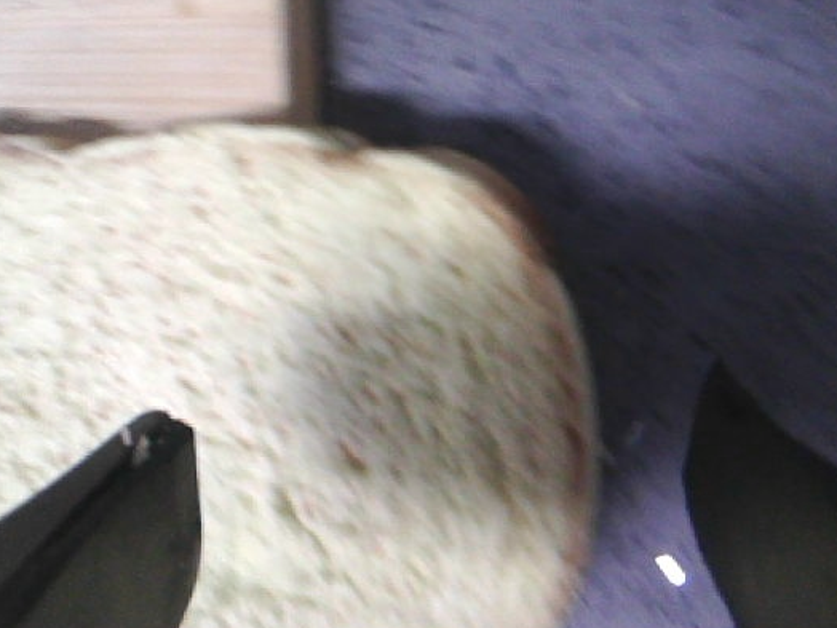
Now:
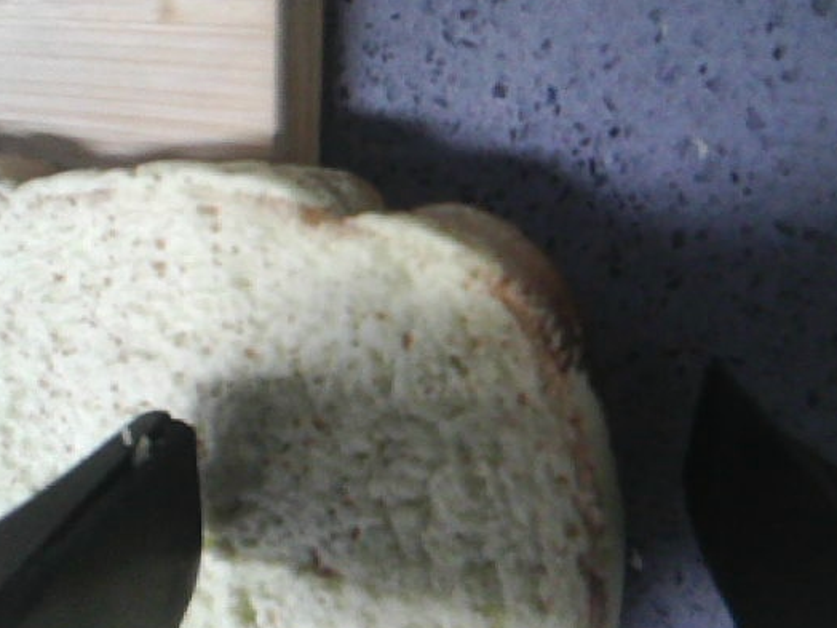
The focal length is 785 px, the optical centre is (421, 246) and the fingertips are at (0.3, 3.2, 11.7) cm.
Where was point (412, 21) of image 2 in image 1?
[388, 12]
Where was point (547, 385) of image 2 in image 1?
[529, 281]
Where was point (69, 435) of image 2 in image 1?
[121, 367]
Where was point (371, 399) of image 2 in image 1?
[386, 306]
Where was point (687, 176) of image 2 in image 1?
[621, 126]
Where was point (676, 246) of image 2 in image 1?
[616, 184]
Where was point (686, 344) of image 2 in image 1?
[630, 263]
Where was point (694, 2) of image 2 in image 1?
out of view
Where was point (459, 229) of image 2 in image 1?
[448, 162]
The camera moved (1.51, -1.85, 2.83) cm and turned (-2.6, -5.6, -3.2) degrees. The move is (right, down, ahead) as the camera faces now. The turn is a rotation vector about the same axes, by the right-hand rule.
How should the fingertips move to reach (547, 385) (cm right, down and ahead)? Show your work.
Same point in image 1: (529, 281)
Lens distortion: small
With the camera's turn undone = (529, 281) rotated by (2.6, 5.6, 3.2) degrees = (607, 254)
Disparity in y = 254 − 385 = -131 px
Pixels from centre = 254 − 246 = 8 px
Depth = (focal length × move down − pixels from centre × move ahead) / disparity = (785 × (-1.85) − 8 × 2.83) / (-131) = (-1452.25 − 22.64) / (-131) = -1474.89 / (-131) = 11.3 cm
Right of the camera = (x − centre x) × depth / focal length = (547 − 421) × 11.3 / 785 = 1.8 cm
Down from the camera = (y − centre y) × depth / focal length = (385 − 246) × 11.3 / 785 = 2.0 cm
Offset = (right, down, depth) − fingertips = (1.8, 2.0, 11.3) − (0.3, 3.2, 11.7) = (1.5, -1.2, -0.4) cm
If I closed now, would that point be between the fingertips? maybe
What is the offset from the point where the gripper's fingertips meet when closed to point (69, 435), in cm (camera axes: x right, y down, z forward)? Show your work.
Same point in image 1: (121, 367)
Lens distortion: small
With the camera's turn undone = (121, 367) rotated by (2.6, 5.6, 3.2) degrees = (202, 313)
Disparity in x = 202 − 69 = 133 px
Pixels from centre = 202 − 421 = -219 px
Depth = (focal length × move right − pixels from centre × move ahead) / disparity = (785 × 1.51 − (-219) × 2.83) / 133 = (1185.35 − (-619.77)) / 133 = 1805.12 / 133 = 13.6 cm
Right of the camera = (x − centre x) × depth / focal length = (69 − 421) × 13.6 / 785 = -6.1 cm
Down from the camera = (y − centre y) × depth / focal length = (435 − 246) × 13.6 / 785 = 3.3 cm
Offset = (right, down, depth) − fingertips = (-6.1, 3.3, 13.6) − (0.3, 3.2, 11.7) = (-6.4, 0.1, 1.9) cm
If I closed now, would that point be between the fingertips? no
